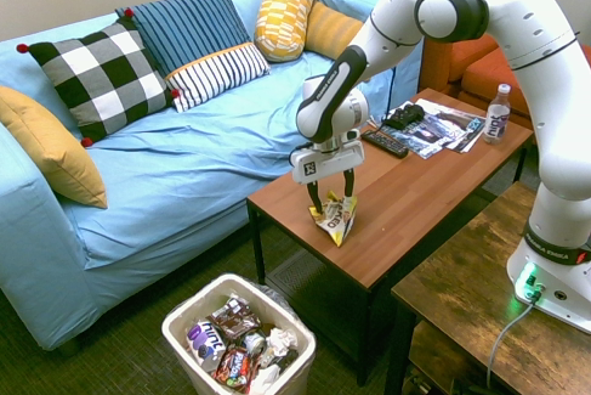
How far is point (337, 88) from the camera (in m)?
0.980
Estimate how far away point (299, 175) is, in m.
1.179
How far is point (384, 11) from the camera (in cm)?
90.4
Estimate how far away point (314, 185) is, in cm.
121.6
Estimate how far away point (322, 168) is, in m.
1.210
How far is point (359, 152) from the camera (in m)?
1.259
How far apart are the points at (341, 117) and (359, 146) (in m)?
0.208
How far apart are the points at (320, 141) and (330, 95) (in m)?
0.116
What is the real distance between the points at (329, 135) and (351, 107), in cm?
8.7
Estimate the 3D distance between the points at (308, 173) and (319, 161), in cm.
4.2
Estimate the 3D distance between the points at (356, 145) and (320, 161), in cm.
10.5
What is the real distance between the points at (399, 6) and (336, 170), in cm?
49.3
